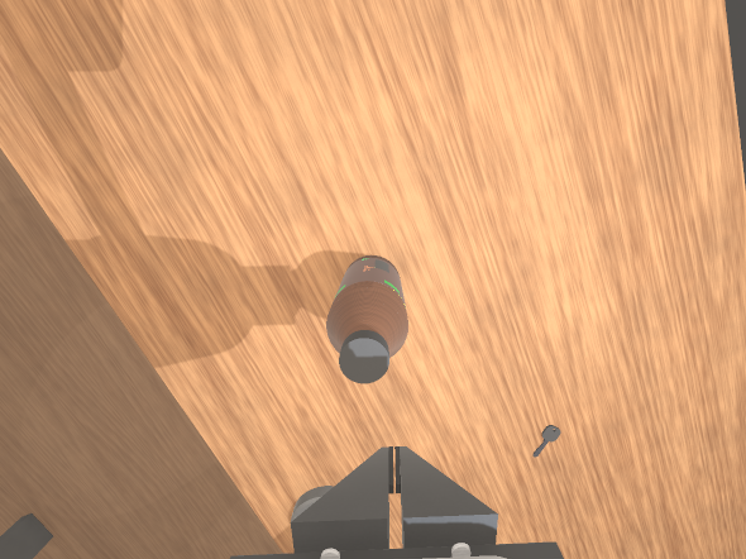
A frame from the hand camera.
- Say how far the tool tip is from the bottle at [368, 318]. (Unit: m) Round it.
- 0.11 metres away.
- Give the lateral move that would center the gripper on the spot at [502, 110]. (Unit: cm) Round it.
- It comes to 11 centimetres to the right.
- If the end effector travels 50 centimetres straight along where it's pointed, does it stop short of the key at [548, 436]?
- No
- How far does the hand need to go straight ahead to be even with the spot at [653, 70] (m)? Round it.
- Something like 0.27 metres.
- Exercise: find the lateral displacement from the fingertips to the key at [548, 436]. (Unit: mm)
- 195 millimetres to the right, roughly.
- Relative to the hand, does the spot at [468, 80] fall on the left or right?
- Should be right.
